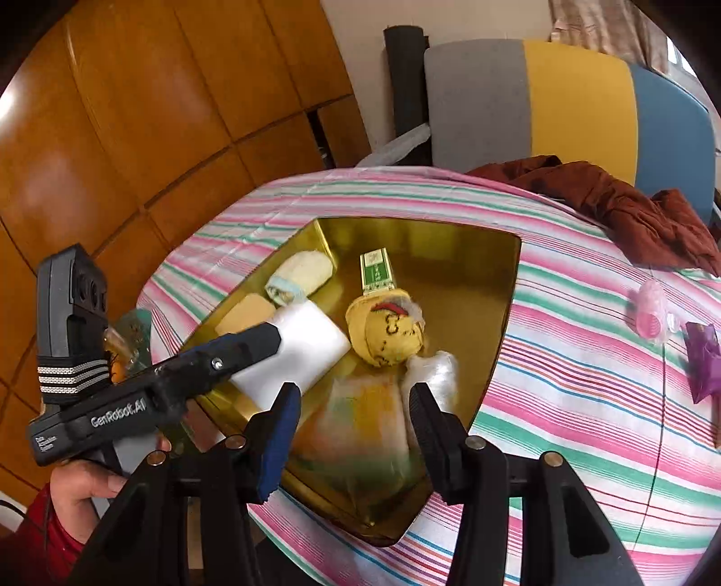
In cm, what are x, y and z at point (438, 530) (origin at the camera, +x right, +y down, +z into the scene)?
(5.6, 14.2, 13.6)

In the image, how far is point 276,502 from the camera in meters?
0.177

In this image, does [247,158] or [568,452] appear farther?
[247,158]

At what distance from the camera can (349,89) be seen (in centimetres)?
107.0

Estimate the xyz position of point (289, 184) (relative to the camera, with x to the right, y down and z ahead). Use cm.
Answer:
(-17.9, -36.1, 69.3)

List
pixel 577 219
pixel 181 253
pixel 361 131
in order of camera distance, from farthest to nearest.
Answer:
pixel 361 131 → pixel 181 253 → pixel 577 219

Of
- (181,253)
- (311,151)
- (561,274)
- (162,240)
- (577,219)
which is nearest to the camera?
(561,274)

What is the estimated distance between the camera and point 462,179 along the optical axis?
1.448ft

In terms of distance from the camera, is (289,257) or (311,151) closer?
(289,257)

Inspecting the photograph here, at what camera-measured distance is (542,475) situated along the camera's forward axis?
0.055 metres

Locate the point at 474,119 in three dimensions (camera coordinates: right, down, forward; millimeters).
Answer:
(410, -661, 700)

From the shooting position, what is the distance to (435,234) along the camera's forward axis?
0.949 ft

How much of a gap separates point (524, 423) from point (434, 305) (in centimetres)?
14.5

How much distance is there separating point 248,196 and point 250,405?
713mm

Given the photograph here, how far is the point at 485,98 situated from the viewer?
0.621 metres

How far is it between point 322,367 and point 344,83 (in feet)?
4.729

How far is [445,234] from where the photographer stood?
0.282 metres

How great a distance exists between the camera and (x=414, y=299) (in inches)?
11.18

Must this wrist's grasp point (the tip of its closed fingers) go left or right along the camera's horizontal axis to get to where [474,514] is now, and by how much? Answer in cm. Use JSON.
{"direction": "right", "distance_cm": 2.6}

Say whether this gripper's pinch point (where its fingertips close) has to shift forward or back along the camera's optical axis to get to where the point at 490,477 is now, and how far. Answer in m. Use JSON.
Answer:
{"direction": "back", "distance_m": 0.072}

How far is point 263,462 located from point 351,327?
17.3 centimetres

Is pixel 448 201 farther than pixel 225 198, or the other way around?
pixel 225 198

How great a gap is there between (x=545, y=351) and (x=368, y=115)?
1.481m

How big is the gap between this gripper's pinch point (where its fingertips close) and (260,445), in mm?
62

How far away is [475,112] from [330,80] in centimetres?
73.3

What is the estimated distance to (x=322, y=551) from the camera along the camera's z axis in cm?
14.3

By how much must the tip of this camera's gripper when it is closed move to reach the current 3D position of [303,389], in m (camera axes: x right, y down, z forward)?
(-0.044, 0.027, 0.097)
